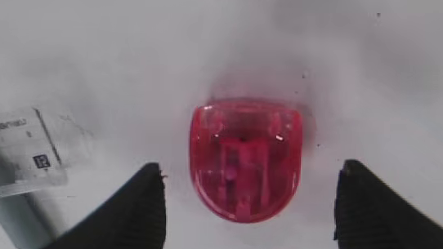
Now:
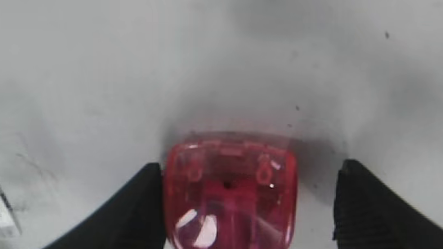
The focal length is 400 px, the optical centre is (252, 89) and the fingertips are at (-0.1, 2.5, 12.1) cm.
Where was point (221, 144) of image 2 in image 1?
[237, 105]
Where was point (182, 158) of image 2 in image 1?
[204, 115]
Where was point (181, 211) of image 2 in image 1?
[203, 158]
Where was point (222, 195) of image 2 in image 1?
[238, 147]
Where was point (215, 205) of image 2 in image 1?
[232, 155]
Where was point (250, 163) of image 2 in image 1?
[263, 119]
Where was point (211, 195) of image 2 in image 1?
[229, 147]
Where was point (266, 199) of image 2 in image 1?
[276, 151]
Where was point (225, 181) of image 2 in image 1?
[241, 136]
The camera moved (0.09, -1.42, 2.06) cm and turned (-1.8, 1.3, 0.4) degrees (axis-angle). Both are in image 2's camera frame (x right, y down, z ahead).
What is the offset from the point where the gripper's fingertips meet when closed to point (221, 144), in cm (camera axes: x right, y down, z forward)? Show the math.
Same point in image 1: (237, 105)
Lens distortion: small
Without the rotation = (237, 105) rotated by (1.8, -1.3, -0.4) degrees = (228, 93)
Shift in y = 93 - 144 = -51 px
Pixels from centre = 93 - 89 = 4 px
Depth = (focal length × move down - pixels from centre × move ahead) / shift = (400 × (-1.42) - 4 × 2.06) / (-51) = (-568 - 8.24) / (-51) = -576.24 / (-51) = 11.3 cm
Right of the camera = (x - centre x) × depth / focal length = (221 - 252) × 11.3 / 400 = -0.9 cm
Down from the camera = (y - centre y) × depth / focal length = (144 - 89) × 11.3 / 400 = 1.6 cm
Offset = (right, down, depth) - fingertips = (-0.9, 1.6, 11.3) - (-0.1, 2.5, 12.1) = (-0.8, -0.9, -0.8) cm
Between the fingers? maybe
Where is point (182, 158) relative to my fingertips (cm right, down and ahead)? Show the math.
Same point in image 1: (204, 115)
Lens distortion: small
Without the rotation = (204, 115) rotated by (1.8, -1.3, -0.4) degrees = (195, 103)
Shift in y = 103 - 158 = -55 px
Pixels from centre = 103 - 89 = 14 px
Depth = (focal length × move down - pixels from centre × move ahead) / shift = (400 × (-1.42) - 14 × 2.06) / (-55) = (-568 - 28.84) / (-55) = -596.84 / (-55) = 10.9 cm
Right of the camera = (x - centre x) × depth / focal length = (182 - 252) × 10.9 / 400 = -1.9 cm
Down from the camera = (y - centre y) × depth / focal length = (158 - 89) × 10.9 / 400 = 1.9 cm
Offset = (right, down, depth) - fingertips = (-1.9, 1.9, 10.9) - (-0.1, 2.5, 12.1) = (-1.8, -0.6, -1.2) cm
Between the fingers? maybe
